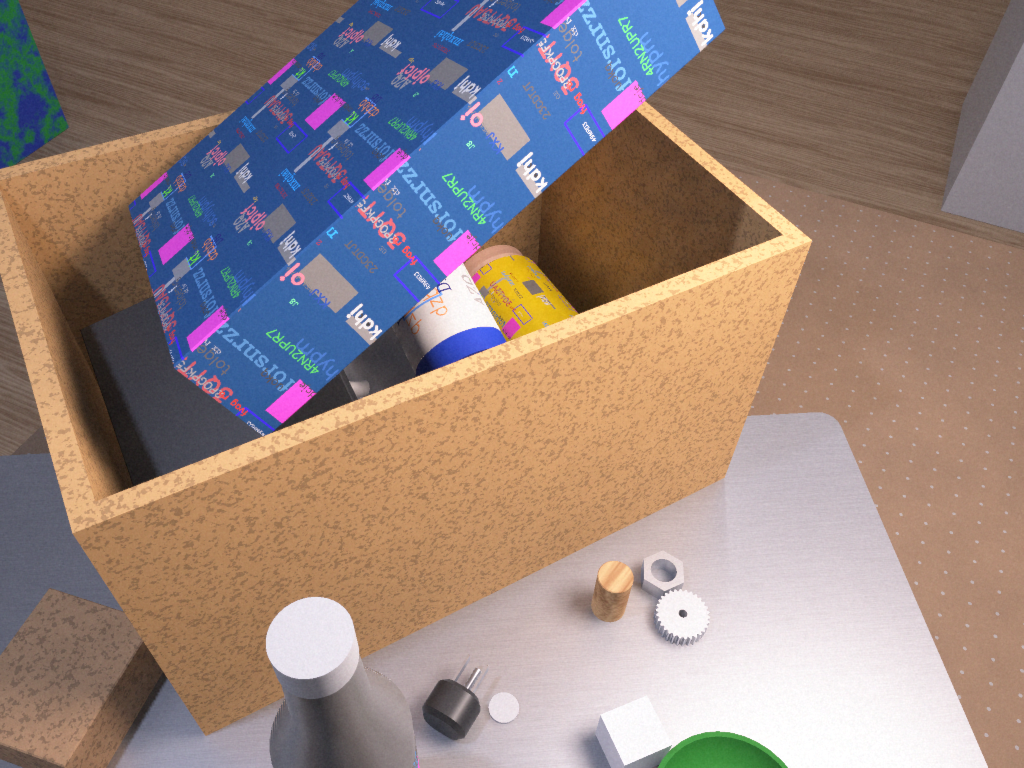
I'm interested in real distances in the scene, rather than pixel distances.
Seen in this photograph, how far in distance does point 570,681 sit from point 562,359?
8.64 inches

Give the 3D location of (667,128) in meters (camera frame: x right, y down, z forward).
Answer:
(0.095, -0.156, 0.535)

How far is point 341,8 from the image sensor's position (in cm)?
253.7

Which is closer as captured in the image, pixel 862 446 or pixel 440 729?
pixel 440 729

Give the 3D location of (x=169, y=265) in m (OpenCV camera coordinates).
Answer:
(-0.164, -0.057, 0.420)

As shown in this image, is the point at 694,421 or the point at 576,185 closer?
the point at 694,421

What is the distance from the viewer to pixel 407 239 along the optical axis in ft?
1.222

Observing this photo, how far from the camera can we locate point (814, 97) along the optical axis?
2293mm

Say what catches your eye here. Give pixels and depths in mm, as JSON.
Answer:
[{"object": "block", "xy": [633, 736], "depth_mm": 481}, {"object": "coin", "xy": [503, 708], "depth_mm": 516}]

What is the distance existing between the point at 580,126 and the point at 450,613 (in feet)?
1.048

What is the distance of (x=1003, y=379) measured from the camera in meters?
0.709

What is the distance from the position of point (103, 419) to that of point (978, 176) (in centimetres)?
191.1

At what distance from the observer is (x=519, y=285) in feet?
2.133

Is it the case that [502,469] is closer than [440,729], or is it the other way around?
[502,469]

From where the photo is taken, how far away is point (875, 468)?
64.6cm

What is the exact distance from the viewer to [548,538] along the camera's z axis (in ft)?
1.817

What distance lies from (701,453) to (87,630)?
0.389m

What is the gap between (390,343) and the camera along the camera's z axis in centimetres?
54.8
